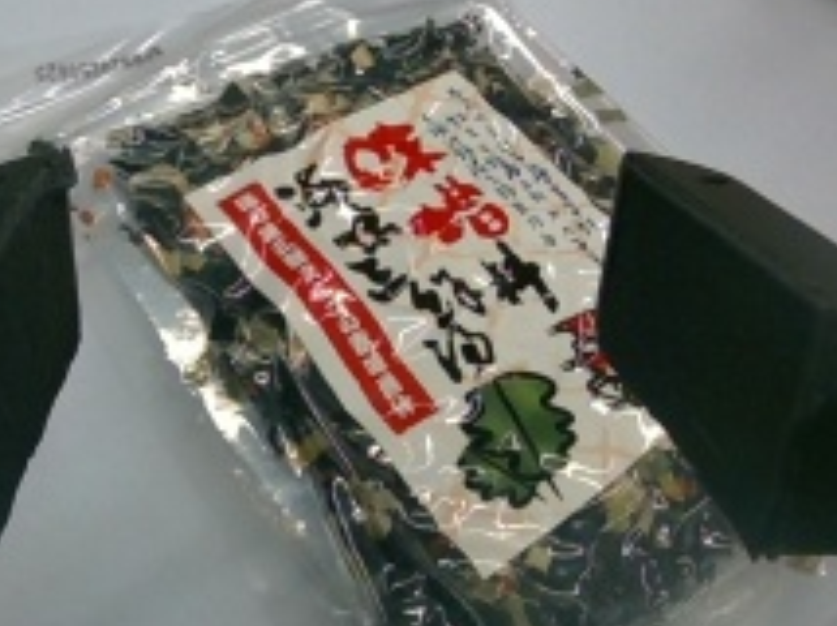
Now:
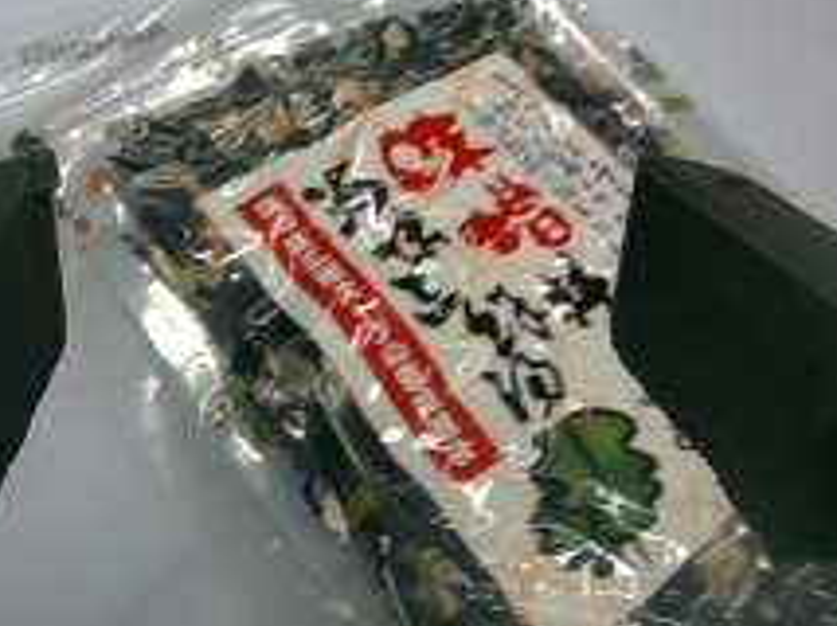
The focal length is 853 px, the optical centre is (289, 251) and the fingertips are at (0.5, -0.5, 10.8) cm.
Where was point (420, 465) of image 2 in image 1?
[368, 415]
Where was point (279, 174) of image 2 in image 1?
[256, 175]
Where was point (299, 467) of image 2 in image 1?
[264, 416]
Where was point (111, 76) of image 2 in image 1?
[113, 92]
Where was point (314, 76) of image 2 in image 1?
[289, 91]
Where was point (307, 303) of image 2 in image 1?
[276, 281]
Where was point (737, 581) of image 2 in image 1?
[635, 514]
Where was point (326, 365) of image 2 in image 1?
[290, 333]
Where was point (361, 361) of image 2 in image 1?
[320, 330]
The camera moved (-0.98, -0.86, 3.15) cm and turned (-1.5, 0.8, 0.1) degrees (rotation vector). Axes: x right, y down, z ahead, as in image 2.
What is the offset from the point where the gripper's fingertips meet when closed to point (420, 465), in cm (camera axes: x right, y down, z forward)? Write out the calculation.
In image 1: (368, 415)
Lens distortion: small
Without the rotation = (368, 415) rotated by (1.5, -0.8, -0.1) degrees = (356, 392)
Parallax in y = 392 − 465 = -73 px
Pixels from centre = 392 − 251 = 141 px
Depth = (focal length × move down − pixels from centre × move ahead) ÷ parallax = (853 × (-0.86) − 141 × 3.15) ÷ (-73) = (-733.58 − 444.15) ÷ (-73) = -1177.73 ÷ (-73) = 16.1 cm
Right of the camera = (x − centre x) × depth ÷ focal length = (420 − 289) × 16.1 ÷ 853 = 2.5 cm
Down from the camera = (y − centre y) × depth ÷ focal length = (465 − 251) × 16.1 ÷ 853 = 4.0 cm
From the fingertips = (right, down, depth) − fingertips = (2.5, 4.0, 16.1) − (0.5, -0.5, 10.8) = (2.0, 4.5, 5.3) cm
If I closed now, would that point be between the fingertips? no
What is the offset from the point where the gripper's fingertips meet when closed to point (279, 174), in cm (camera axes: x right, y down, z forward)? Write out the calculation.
In image 1: (256, 175)
Lens distortion: small
Without the rotation = (256, 175) rotated by (1.5, -0.8, -0.1) degrees = (244, 152)
Parallax in x = 244 − 279 = -35 px
Pixels from centre = 244 − 289 = -45 px
Depth = (focal length × move right − pixels from centre × move ahead) ÷ parallax = (853 × (-0.98) − (-45) × 3.15) ÷ (-35) = (-835.94 − (-141.75)) ÷ (-35) = -694.19 ÷ (-35) = 19.8 cm
Right of the camera = (x − centre x) × depth ÷ focal length = (279 − 289) × 19.8 ÷ 853 = -0.2 cm
Down from the camera = (y − centre y) × depth ÷ focal length = (174 − 251) × 19.8 ÷ 853 = -1.8 cm
From the fingertips = (right, down, depth) − fingertips = (-0.2, -1.8, 19.8) − (0.5, -0.5, 10.8) = (-0.7, -1.3, 9.0) cm
If I closed now, would that point be between the fingertips? no
